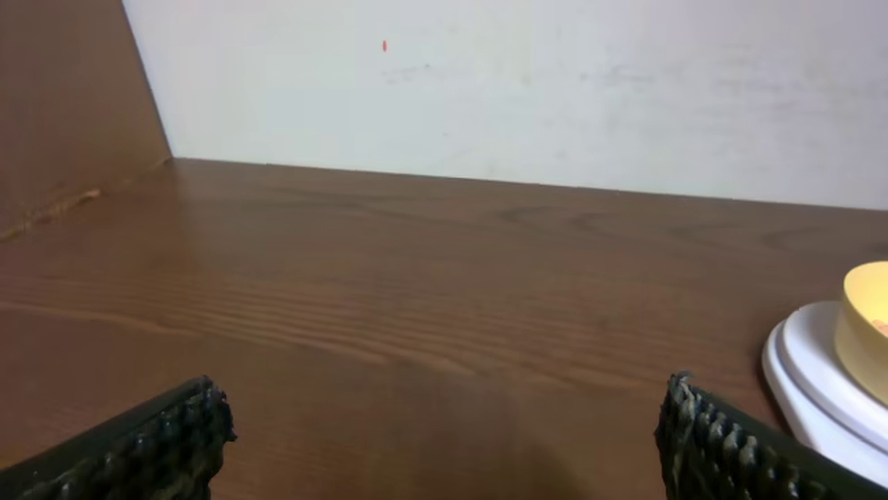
In the photo, does the pale yellow bowl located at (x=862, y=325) appear to the left of the hand? (Y/N) -> N
Is the scale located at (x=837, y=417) left or right of the robot hand? -> The scale? right.
Say the depth of the pale yellow bowl. Measure in meters. -> Roughly 0.252 m from the viewpoint.
